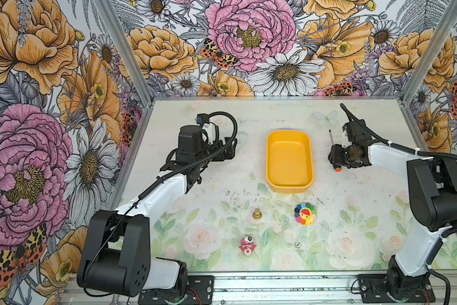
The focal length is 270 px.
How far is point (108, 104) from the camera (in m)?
0.972
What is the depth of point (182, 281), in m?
0.669
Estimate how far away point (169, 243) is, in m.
0.839
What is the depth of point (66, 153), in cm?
76.6
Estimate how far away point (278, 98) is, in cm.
128.5
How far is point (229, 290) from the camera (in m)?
0.769
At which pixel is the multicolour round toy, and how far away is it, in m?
(305, 214), 0.885 m
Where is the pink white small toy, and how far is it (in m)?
(247, 245), 0.788 m
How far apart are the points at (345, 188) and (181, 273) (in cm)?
59.0
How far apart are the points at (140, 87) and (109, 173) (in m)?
0.403
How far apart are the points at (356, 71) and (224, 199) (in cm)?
76.3
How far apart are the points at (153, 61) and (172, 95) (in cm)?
20.1
